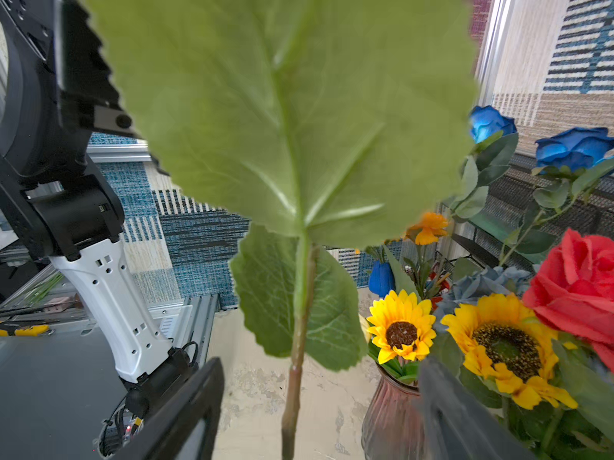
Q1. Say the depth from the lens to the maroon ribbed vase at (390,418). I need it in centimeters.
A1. 34.8 centimeters

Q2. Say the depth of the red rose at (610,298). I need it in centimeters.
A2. 13.0 centimeters

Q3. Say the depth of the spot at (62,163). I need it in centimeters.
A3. 28.5 centimeters

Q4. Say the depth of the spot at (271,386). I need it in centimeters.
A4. 53.6 centimeters

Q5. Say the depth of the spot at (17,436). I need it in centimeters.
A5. 48.4 centimeters

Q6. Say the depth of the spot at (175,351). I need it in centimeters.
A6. 46.2 centimeters

